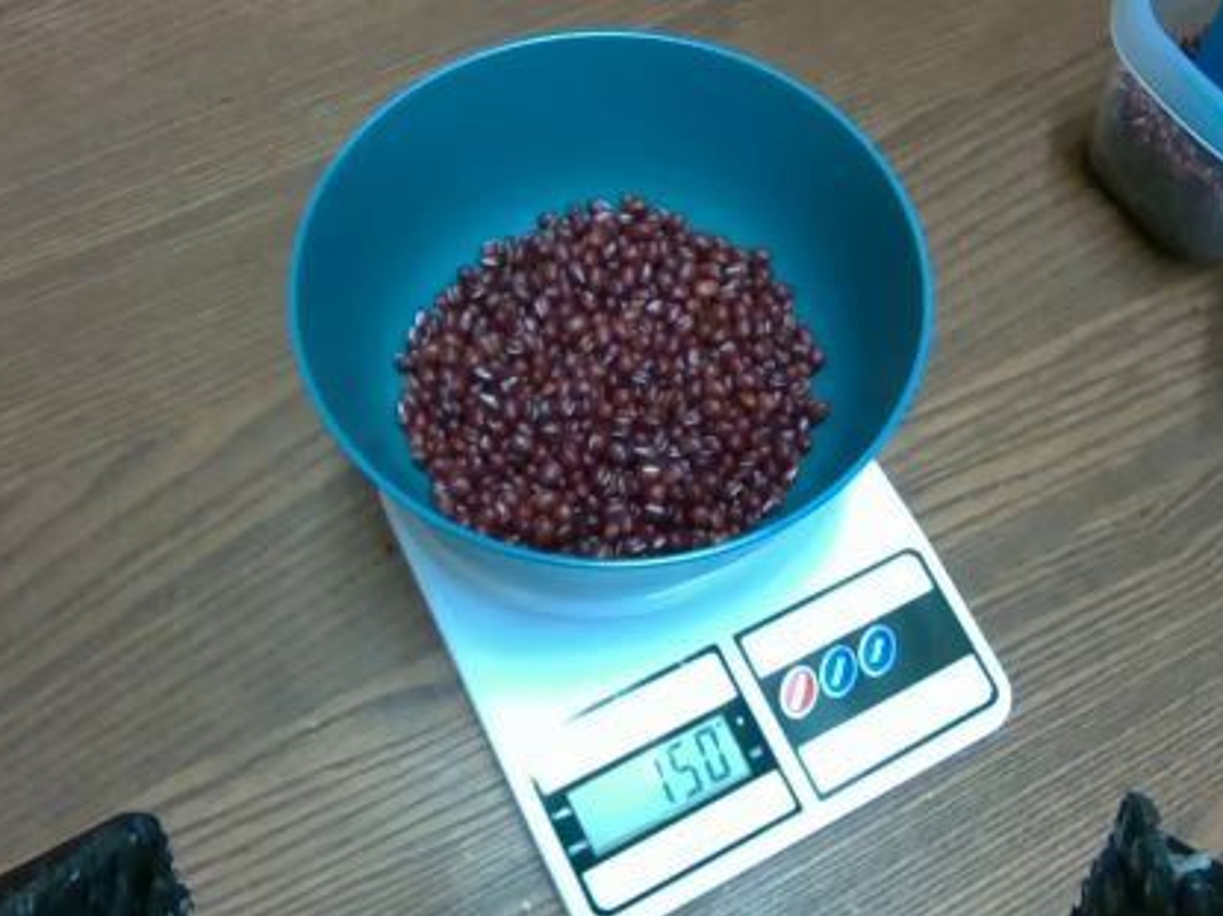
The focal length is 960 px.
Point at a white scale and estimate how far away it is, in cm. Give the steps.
Pixel: (699, 723)
Edge pixels: (483, 728), (908, 516)
Size in pixels = sqrt((908 - 483)^2 + (728 - 516)^2) = 475 px
True size: about 15.1 cm
Depth = focal length * true size / size in pixels = 960 * 15.1 / 475 = 30.5 cm
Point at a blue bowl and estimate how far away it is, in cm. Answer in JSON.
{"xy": [570, 119], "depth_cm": 29.6}
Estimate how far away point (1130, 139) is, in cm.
36.3
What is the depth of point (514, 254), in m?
0.309
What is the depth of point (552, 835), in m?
0.276
